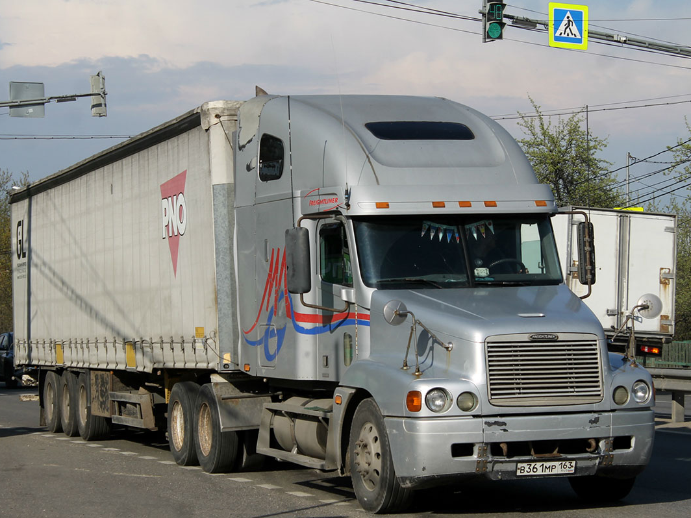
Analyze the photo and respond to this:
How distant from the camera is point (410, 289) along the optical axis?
30.7ft

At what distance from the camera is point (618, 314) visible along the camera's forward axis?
789 inches

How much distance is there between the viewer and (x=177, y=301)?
1341 centimetres

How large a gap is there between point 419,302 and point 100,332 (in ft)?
27.6

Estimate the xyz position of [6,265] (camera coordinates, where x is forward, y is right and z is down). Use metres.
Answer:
(69.45, -21.88, 0.40)

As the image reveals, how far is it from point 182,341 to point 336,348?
3632 mm

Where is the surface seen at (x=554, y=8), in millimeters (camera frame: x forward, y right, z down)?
(18315, 3557, -4265)

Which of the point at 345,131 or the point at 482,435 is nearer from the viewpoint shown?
the point at 482,435

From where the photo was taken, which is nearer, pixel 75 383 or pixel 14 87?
pixel 75 383

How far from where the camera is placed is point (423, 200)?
9498 mm

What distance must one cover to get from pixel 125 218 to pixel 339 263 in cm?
650

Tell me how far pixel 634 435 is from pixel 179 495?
4.46 m

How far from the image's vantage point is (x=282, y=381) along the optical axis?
11.4 metres

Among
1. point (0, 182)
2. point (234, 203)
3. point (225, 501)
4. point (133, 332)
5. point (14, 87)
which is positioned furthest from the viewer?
point (0, 182)

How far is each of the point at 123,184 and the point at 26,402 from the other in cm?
1440

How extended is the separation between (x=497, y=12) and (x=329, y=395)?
378 inches

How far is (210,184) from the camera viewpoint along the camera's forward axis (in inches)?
484

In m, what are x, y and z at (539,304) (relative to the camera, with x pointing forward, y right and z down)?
(9.04, 1.63, 0.38)

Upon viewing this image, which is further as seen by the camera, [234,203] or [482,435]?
[234,203]

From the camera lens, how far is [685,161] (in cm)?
4473

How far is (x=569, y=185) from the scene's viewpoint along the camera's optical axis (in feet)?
148

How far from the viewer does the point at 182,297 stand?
1327 cm

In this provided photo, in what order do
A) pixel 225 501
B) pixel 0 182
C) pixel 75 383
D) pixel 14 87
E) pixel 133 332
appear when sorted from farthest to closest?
pixel 0 182
pixel 14 87
pixel 75 383
pixel 133 332
pixel 225 501
